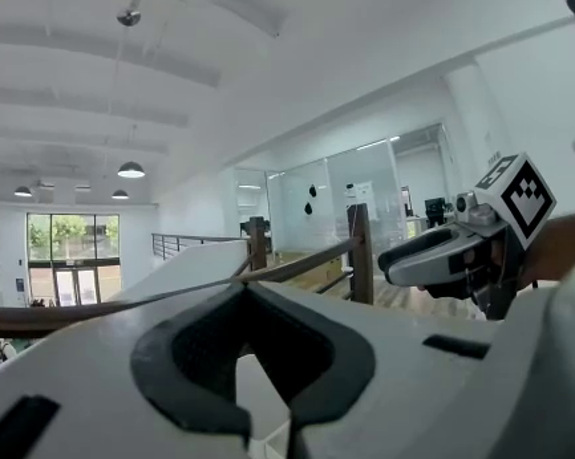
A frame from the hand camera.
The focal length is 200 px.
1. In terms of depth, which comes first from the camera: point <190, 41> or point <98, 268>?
point <190, 41>
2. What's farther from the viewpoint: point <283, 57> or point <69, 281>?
point <69, 281>
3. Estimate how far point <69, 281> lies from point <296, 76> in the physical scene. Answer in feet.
29.7
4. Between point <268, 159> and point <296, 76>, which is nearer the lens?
point <296, 76>
